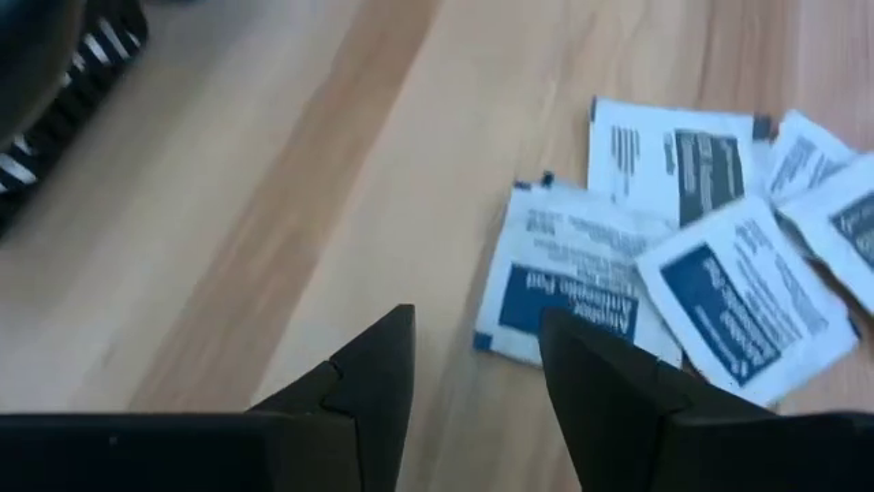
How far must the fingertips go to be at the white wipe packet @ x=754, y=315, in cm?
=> The fingertips are 8.0 centimeters from the white wipe packet @ x=754, y=315.
